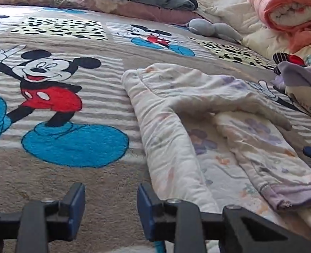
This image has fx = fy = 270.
From where the picture was taken, the purple cuff @ (300, 194) is about 24 centimeters away.
From where the picture was taken, the spot at pixel (72, 80) is about 41 centimeters away.
The Euclidean distance from the purple cuff @ (300, 194) to the spot at pixel (72, 80) measures 35 centimeters.
When the spot at pixel (32, 135) and the spot at pixel (103, 58) are compared by distance to the camera, the closer is the spot at pixel (32, 135).
